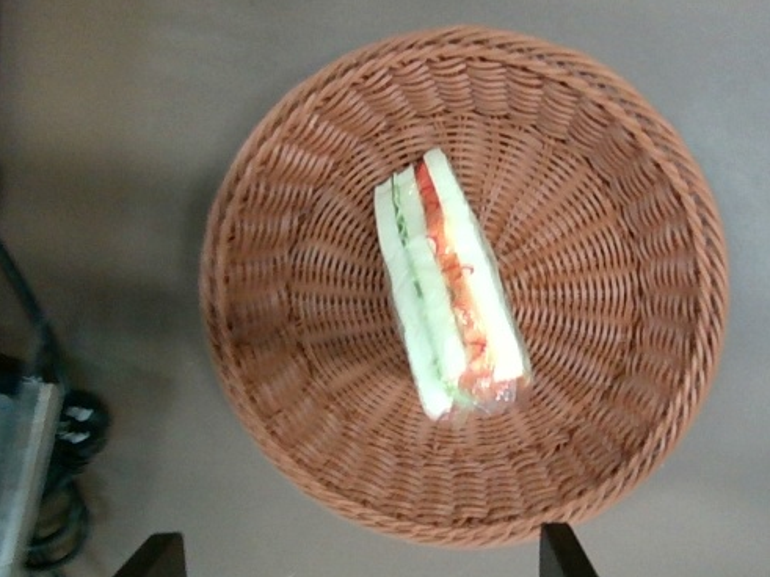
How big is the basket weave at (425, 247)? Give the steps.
Real size ≈ 28.9 cm
Edges: (280, 102), (649, 471)
Size in the image = sqrt((649 - 280)^2 + (471 - 102)^2) = 522 px
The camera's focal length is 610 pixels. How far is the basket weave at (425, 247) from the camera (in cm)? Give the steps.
Distance from the camera = focal length * real size / size in the image = 610 * 28.9 / 522 = 33.8 cm
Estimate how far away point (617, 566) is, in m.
0.430
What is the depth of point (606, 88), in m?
0.309
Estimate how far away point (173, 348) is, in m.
0.412
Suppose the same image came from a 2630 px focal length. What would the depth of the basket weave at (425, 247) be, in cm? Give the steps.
Distance from the camera = focal length * real size / size in the image = 2630 * 28.9 / 522 = 145.6 cm
